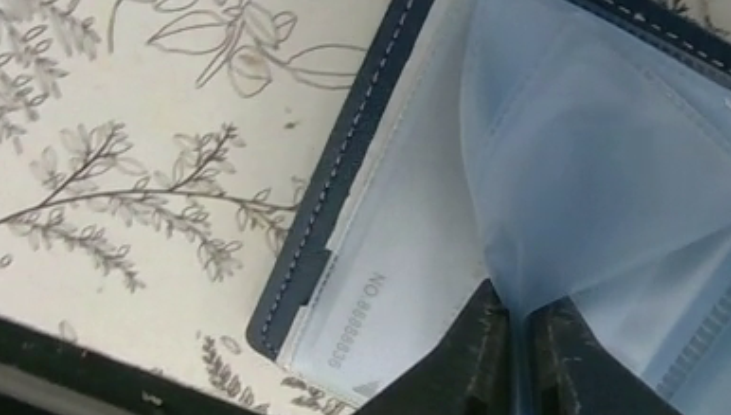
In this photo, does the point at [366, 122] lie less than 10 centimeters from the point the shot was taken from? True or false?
false

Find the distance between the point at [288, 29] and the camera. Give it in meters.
about 0.158 meters

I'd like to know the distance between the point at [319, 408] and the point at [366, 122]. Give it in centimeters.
about 6.8 centimeters

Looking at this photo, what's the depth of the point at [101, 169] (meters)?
about 0.187 meters

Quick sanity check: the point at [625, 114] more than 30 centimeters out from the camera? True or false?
false

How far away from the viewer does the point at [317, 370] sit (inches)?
about 7.1 inches

